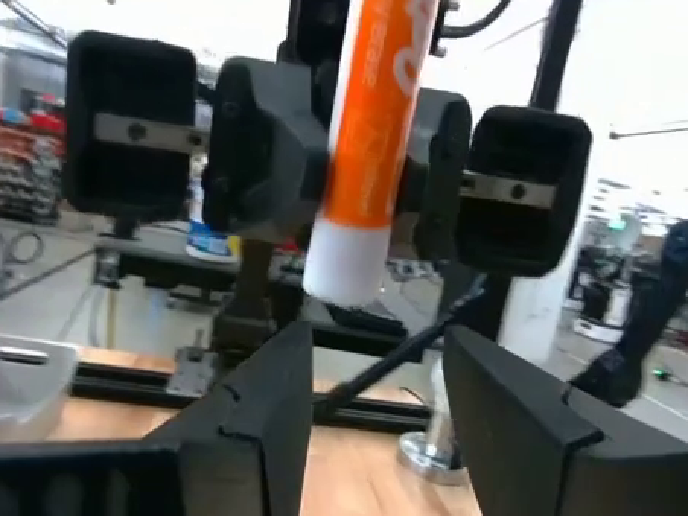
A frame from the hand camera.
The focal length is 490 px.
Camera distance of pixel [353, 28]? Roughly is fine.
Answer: 10 cm.
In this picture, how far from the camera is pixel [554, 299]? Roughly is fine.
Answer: 413 cm.
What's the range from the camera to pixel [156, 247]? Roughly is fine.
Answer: 100 cm.
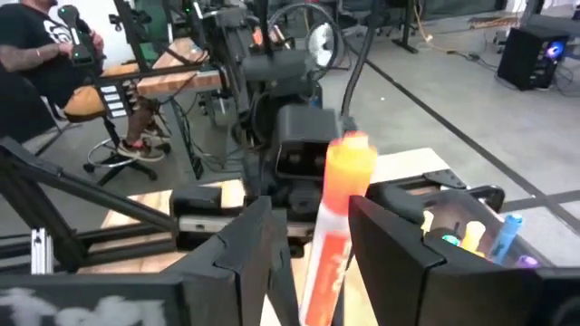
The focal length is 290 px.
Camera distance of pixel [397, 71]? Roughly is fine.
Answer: 354 cm.
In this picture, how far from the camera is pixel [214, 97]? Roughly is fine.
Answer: 280 cm.
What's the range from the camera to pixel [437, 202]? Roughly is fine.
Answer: 49 cm.
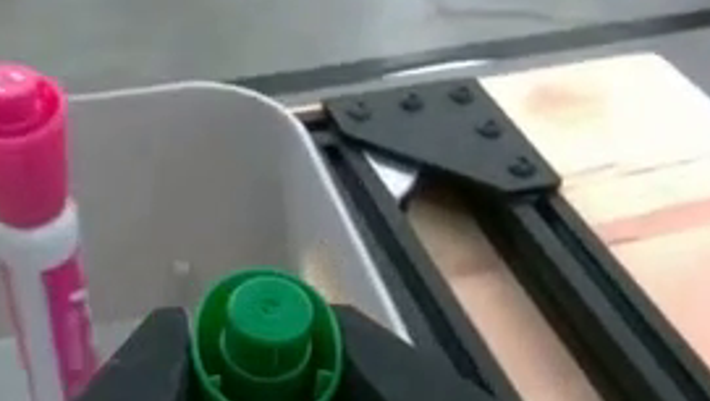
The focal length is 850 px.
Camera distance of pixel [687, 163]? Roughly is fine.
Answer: 35 cm.
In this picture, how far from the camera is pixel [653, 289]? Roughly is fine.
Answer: 29 cm.
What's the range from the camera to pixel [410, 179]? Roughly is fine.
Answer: 29 cm.
